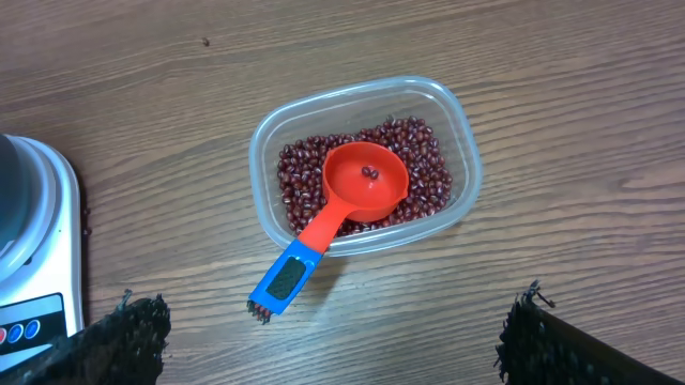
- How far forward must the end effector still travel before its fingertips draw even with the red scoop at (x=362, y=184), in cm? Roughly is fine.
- 19 centimetres
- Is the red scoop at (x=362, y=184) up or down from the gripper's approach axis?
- down
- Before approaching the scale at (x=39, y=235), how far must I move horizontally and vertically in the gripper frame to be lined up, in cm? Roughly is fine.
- 26 centimetres to the left, 8 centimetres down
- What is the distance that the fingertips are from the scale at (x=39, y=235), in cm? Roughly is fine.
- 32 centimetres
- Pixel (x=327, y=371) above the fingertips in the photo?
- no
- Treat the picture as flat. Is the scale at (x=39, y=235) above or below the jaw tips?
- above
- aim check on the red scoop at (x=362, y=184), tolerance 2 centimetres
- no
